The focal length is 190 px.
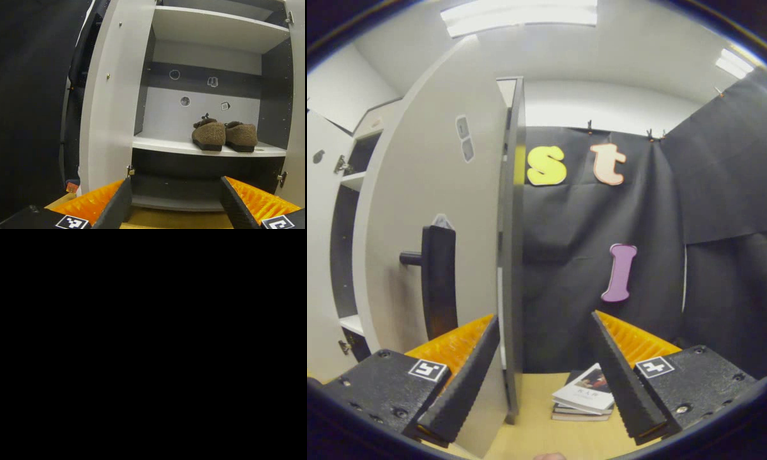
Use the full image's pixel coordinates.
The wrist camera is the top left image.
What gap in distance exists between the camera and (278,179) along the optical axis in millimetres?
409

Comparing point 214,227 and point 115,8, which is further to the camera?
point 214,227

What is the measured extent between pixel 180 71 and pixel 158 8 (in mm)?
327

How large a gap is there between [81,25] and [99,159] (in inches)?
42.34

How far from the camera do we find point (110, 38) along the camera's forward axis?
0.790ft

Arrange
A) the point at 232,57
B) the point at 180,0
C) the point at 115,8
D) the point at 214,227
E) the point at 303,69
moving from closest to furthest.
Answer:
the point at 115,8 → the point at 303,69 → the point at 214,227 → the point at 180,0 → the point at 232,57

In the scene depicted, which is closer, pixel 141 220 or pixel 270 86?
pixel 141 220

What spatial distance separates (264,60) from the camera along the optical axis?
2.132ft

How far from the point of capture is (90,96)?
0.229 metres

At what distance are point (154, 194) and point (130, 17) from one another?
52.8 centimetres

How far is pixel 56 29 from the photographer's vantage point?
79.4 centimetres

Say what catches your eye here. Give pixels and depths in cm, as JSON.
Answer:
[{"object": "shoe cabinet", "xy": [212, 29], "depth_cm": 55.7}]

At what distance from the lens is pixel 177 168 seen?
27.74 inches

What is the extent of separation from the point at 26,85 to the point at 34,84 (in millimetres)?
56

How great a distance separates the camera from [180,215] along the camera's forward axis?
54.0 cm

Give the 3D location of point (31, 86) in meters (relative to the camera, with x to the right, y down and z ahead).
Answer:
(-0.608, -0.136, 0.746)

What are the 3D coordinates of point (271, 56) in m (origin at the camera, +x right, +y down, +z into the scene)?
(0.476, -0.264, 0.587)

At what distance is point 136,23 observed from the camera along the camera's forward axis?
343 mm
